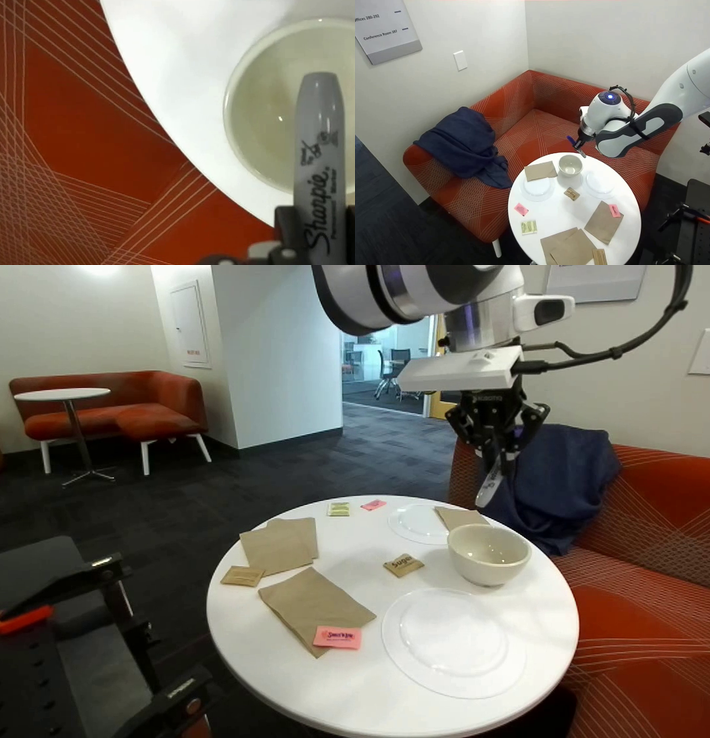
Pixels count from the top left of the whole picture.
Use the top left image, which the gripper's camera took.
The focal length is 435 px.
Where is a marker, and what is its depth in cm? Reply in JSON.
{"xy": [321, 132], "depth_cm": 16.6}
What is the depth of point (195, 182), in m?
0.706
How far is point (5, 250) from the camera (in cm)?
85.0
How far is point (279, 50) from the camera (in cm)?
30.2
